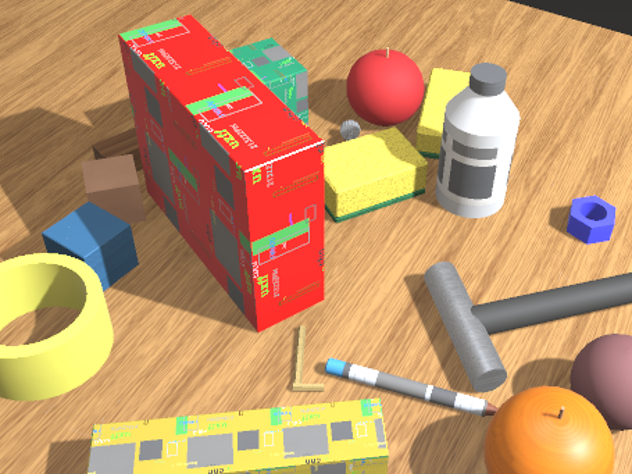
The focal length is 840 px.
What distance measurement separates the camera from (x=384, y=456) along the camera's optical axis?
537 mm

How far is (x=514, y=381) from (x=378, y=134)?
0.883 feet

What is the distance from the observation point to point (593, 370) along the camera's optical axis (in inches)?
21.84

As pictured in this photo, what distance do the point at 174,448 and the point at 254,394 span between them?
0.282 feet

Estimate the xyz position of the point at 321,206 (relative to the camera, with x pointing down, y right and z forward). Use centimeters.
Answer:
(-2.2, 0.4, 60.5)

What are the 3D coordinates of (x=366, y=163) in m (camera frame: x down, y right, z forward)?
(-0.065, 0.044, 0.741)

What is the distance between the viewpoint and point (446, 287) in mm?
651

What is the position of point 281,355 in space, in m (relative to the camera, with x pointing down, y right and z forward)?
(0.088, -0.025, 0.640)

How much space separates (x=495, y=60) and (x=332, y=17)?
20.1 centimetres

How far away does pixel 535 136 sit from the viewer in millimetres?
830

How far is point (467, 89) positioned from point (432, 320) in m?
0.193

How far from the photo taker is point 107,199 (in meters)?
0.719

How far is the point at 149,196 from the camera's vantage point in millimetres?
768

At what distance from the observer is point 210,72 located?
0.623 m

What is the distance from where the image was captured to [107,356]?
25.27 inches

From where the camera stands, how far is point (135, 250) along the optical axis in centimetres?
69.6
